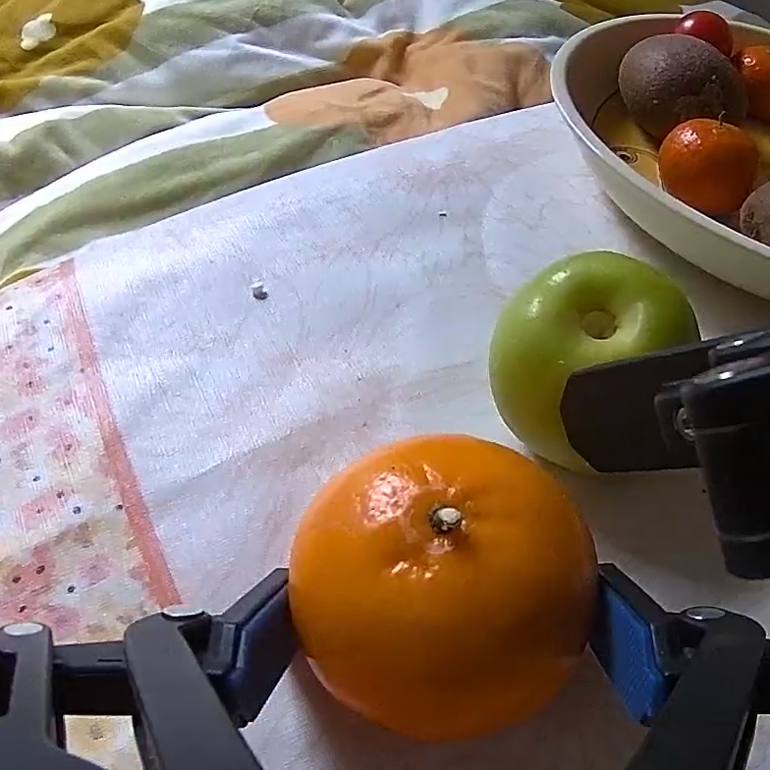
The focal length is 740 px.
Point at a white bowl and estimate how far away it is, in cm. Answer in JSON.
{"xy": [584, 69], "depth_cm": 27.3}
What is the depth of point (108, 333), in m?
0.213
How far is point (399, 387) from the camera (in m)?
0.204
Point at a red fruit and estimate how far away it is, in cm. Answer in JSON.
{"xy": [704, 25], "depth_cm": 28.5}
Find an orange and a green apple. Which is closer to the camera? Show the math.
Orange: at (443, 566), depth ≈ 11.6 cm
Green apple: at (590, 308), depth ≈ 16.3 cm
Comparison: 11.6 < 16.3
Answer: orange
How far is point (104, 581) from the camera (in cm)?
16.5
